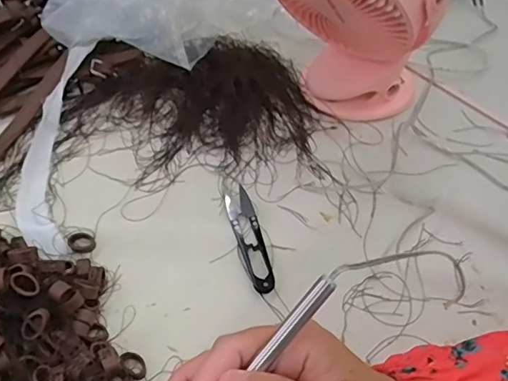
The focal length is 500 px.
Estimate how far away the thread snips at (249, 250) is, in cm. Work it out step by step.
Edge pixels: (238, 185), (272, 290)
Real span ≈ 9.3 cm
Span in pixels = √((272 − 238)² + (290 − 185)²) = 110 px
Depth = focal length × real span / span in pixels = 500 × 9.3 / 110 = 42.3 cm
